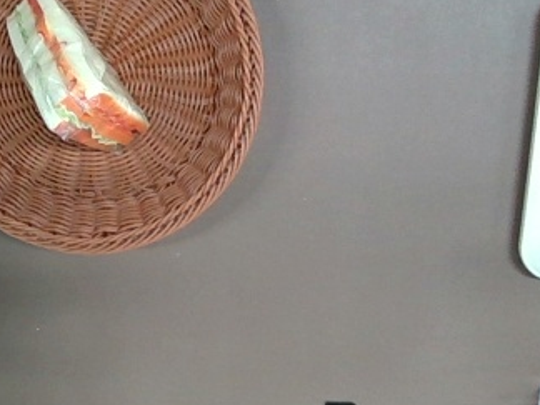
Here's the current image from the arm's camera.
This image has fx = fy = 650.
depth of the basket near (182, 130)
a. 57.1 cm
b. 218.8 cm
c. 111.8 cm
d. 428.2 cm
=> a
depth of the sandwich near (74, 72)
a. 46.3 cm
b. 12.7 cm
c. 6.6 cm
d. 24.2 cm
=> a
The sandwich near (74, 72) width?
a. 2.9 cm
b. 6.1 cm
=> b
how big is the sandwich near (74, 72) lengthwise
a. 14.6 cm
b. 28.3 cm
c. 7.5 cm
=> a
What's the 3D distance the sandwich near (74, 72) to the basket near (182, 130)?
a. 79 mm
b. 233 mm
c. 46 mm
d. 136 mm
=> d
